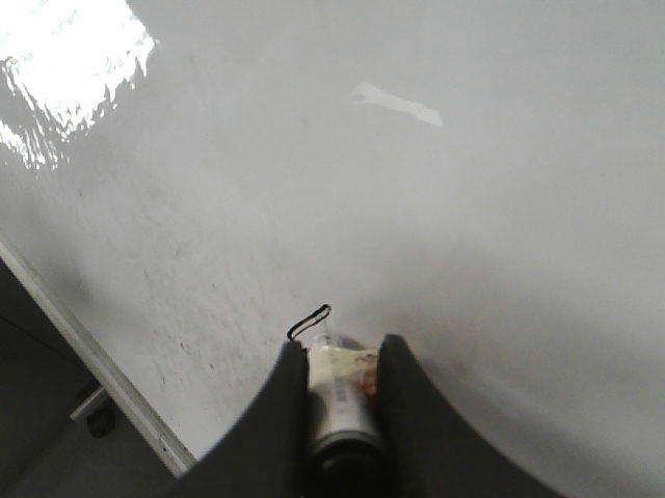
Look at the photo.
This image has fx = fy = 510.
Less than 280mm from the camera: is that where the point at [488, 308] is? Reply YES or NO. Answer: YES.
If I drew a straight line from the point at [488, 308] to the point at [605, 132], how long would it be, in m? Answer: 0.06m.
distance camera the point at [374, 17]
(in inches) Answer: 7in.
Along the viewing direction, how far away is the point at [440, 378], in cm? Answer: 18cm.
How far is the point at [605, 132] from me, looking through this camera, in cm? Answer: 14cm.
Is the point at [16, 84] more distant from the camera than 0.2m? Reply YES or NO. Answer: YES.
